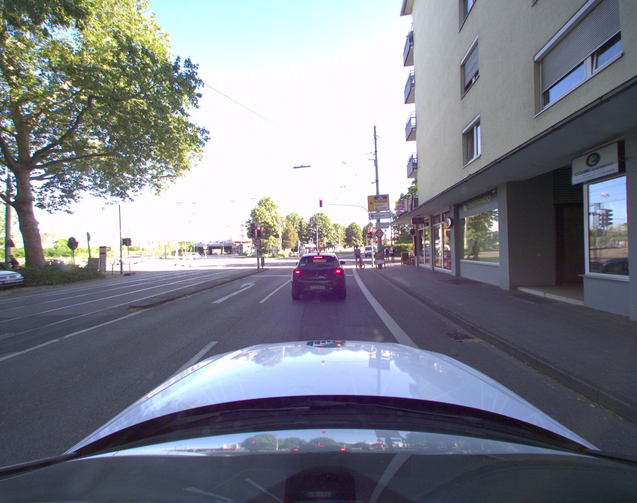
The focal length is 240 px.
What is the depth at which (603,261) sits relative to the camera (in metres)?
4.60

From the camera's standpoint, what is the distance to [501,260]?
24.1ft

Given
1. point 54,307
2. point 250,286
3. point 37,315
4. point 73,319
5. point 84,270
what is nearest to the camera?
point 73,319

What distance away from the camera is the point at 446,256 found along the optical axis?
11875 mm

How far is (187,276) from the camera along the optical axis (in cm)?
1538

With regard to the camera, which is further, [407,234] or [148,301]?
[407,234]

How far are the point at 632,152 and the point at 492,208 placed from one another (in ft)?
13.7

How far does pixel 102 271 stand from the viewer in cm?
1870

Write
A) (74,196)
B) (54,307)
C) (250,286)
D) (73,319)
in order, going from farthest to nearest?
(74,196), (250,286), (54,307), (73,319)

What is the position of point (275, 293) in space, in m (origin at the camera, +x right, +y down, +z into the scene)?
(-1.72, 1.52, 8.56)

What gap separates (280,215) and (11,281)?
1808 inches

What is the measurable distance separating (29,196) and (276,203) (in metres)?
47.2

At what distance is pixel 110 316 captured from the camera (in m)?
5.64

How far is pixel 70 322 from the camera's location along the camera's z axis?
5.20m

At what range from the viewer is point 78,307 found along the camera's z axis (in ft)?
22.5

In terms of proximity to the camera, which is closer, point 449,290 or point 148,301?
point 148,301

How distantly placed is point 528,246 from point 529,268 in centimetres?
62

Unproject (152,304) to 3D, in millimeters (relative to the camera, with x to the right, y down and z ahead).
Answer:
(-4709, 1474, 6572)

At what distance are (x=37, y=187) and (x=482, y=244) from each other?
93.1 feet

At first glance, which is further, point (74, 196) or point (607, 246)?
point (74, 196)

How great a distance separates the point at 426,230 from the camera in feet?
50.0

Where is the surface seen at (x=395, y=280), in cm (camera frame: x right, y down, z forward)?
(319, 129, 1044)

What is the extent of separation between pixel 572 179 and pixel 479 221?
16.7 ft
